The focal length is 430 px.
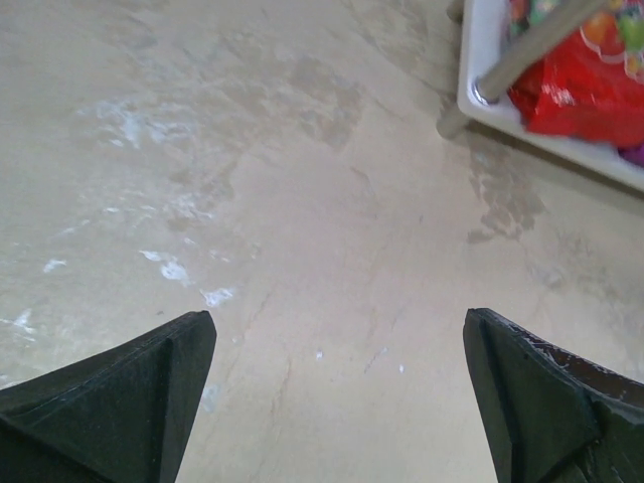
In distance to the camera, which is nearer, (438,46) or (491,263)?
(491,263)

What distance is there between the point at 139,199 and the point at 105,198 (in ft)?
0.072

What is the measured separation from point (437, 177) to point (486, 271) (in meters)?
0.102

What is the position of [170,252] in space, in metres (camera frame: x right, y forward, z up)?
(-0.108, 0.324, -0.008)

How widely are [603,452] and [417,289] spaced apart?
1.030ft

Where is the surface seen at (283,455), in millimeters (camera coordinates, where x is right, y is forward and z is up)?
(-27, 306, -151)

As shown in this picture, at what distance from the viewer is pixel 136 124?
34.3cm

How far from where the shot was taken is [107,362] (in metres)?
0.099

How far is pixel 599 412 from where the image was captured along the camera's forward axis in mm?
64

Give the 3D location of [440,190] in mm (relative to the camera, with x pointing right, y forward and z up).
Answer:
(115, 412, 49)

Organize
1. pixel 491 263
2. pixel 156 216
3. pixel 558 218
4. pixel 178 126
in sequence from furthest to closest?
pixel 558 218, pixel 491 263, pixel 178 126, pixel 156 216

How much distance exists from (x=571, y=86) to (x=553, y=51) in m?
0.031

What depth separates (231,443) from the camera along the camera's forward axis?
0.299 metres

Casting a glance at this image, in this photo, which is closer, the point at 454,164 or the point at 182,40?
the point at 182,40

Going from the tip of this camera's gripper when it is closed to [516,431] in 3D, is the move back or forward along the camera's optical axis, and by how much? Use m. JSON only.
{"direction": "back", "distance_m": 0.049}

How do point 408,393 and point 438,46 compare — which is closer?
point 408,393

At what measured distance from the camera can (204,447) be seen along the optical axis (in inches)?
11.59

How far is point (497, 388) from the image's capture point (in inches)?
4.43

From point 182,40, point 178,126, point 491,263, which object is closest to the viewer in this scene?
point 178,126

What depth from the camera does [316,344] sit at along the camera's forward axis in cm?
33.5

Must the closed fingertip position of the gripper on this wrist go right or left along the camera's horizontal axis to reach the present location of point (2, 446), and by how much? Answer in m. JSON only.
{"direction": "left", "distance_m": 0.052}

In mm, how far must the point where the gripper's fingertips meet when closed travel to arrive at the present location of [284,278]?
198

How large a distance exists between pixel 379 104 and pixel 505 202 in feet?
0.537

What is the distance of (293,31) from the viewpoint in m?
0.413

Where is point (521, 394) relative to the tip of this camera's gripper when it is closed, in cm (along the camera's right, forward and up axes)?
(4.0, -5.2, -0.9)

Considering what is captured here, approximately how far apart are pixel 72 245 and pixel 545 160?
0.461 metres

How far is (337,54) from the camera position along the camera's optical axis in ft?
1.379
